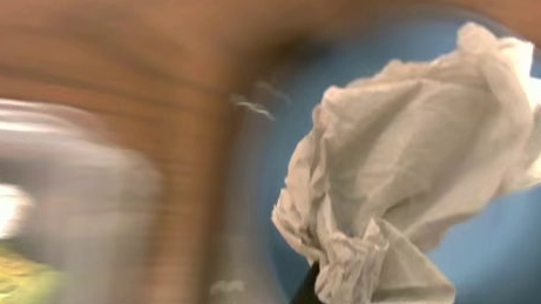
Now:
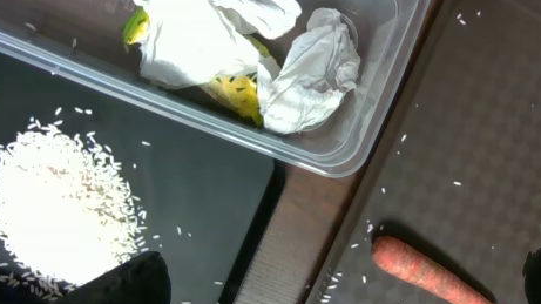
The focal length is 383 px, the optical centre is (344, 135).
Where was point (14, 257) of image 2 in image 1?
out of view
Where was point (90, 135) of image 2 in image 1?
out of view
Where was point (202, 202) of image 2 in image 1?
out of view
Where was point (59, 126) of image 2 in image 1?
out of view
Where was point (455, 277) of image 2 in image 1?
out of view
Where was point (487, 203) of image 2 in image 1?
out of view
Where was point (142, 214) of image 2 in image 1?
out of view
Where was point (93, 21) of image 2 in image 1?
out of view
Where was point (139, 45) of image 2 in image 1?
out of view
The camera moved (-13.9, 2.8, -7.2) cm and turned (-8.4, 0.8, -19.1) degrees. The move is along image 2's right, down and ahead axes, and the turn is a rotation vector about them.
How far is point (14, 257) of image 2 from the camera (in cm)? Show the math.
In image 1: out of view, so can't triangulate
Estimated depth: about 27.6 cm
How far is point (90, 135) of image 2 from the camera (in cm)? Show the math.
In image 1: out of view, so can't triangulate
Estimated depth: about 27.9 cm
